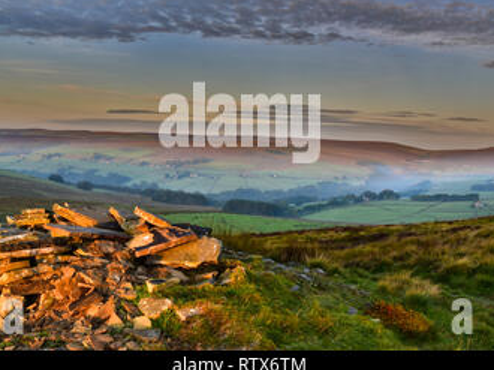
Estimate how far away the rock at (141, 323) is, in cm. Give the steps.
Edges: (132, 322), (151, 322)
Physical size ~ 35.6 cm
Size in pixels = 151 - 132 = 19 px
Focal length ~ 370 px
Depth = focal length * physical size / size in pixels = 370 * 35.6 / 19 = 693.3 cm
